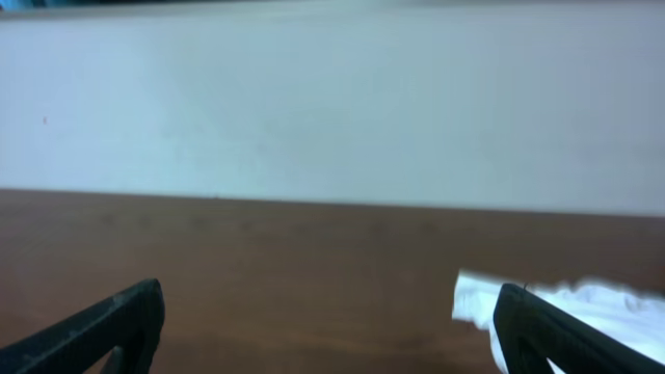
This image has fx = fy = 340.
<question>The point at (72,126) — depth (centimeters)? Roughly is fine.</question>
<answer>70</answer>
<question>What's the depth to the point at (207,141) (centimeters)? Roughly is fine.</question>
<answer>67</answer>
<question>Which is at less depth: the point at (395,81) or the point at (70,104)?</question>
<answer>point at (395,81)</answer>
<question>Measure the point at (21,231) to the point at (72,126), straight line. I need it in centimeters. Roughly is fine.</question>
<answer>23</answer>
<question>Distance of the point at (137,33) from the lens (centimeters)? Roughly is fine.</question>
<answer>61</answer>
